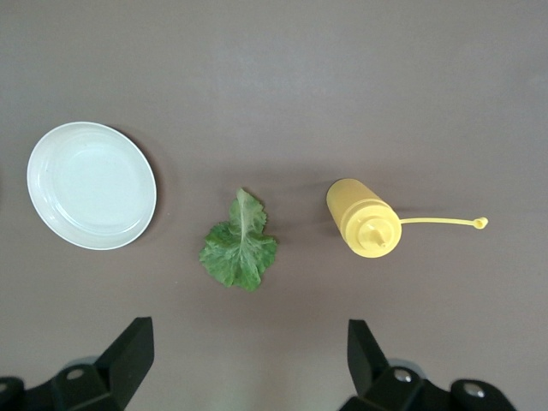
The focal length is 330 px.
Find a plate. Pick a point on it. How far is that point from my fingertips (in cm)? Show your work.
Where the fingertips would meet: at (254, 327), depth ~ 16.4 cm
Plate: at (90, 179), depth ~ 51.8 cm
Ahead = object depth - fingertip depth = 51.8 - 16.4 = 35.4 cm
Right of the fingertips ~ -28.2 cm
Down from the fingertips ~ -10.3 cm
Total distance = sqrt(ahead**2 + right**2 + down**2) = sqrt(35.4**2 + (-28.2)**2 + (-10.3)**2) = 46.4 cm
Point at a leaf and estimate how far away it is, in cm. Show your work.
Location: (236, 254)
Edge pixels: (219, 280), (265, 214)
Size in pixels = sqrt((265 - 219)**2 + (280 - 214)**2) = 80 px
True size ~ 13.6 cm
Distance = focal length * true size / size in pixels = 330 * 13.6 / 80 = 56.1 cm
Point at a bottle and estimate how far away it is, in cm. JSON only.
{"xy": [368, 223], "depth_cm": 35.7}
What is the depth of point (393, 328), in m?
0.574
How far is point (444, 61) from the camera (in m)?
0.465
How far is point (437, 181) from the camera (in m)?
0.508
